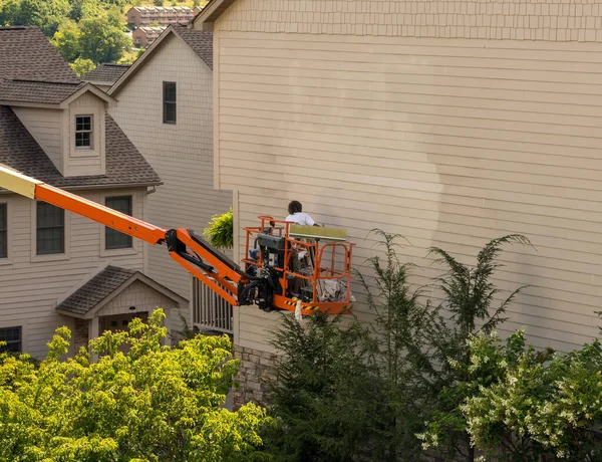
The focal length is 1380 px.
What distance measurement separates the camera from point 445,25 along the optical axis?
24.0 meters

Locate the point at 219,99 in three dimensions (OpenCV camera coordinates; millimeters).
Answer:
(-1675, -2682, 28359)

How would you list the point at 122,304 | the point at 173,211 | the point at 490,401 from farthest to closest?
the point at 173,211 > the point at 122,304 > the point at 490,401

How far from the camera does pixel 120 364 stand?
2228 centimetres

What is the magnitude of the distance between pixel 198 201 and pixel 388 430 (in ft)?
74.9

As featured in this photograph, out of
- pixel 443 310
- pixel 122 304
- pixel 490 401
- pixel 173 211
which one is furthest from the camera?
pixel 173 211

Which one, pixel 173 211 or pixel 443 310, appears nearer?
pixel 443 310

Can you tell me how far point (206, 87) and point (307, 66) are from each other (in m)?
18.7

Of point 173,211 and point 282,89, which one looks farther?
point 173,211

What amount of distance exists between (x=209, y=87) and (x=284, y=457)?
22936 mm

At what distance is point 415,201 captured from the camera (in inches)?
970

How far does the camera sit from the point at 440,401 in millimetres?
22266

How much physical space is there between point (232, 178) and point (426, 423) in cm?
855

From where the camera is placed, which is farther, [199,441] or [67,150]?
[67,150]

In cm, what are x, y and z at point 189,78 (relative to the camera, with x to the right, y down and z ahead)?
(-369, -501, 4562)

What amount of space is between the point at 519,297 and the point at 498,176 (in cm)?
208

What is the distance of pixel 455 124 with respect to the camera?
23953 mm

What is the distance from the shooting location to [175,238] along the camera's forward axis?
26.0 meters

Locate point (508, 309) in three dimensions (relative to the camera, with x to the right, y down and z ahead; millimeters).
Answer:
(3449, 1311, 23047)

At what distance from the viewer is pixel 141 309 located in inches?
1486

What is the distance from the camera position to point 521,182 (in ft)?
75.4

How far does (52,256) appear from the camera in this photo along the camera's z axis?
37562mm

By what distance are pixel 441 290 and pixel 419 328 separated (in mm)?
1158
